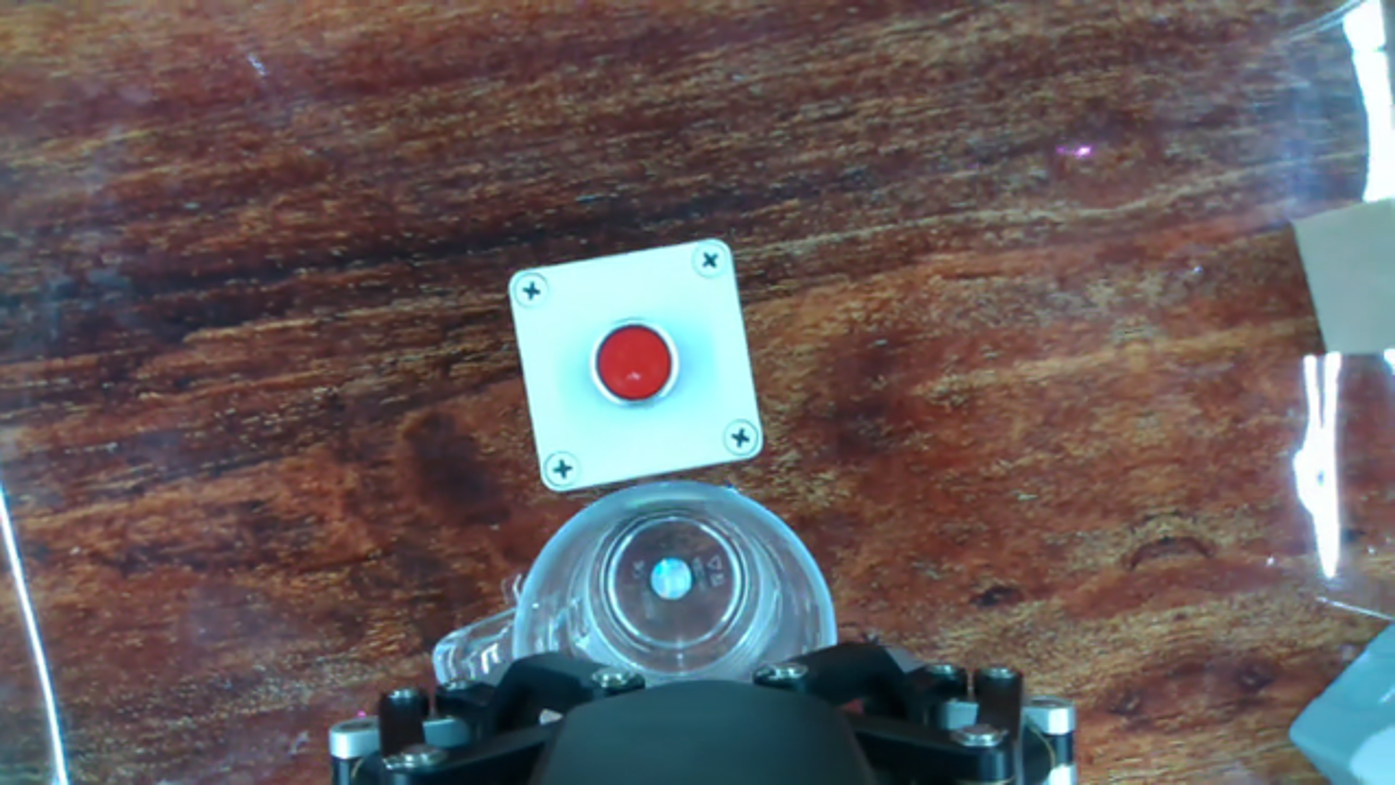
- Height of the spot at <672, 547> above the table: 2.9 cm.
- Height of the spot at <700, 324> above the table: 8.5 cm.
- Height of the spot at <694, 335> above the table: 8.5 cm.
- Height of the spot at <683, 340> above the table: 8.5 cm.
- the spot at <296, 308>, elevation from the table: 0.0 cm.
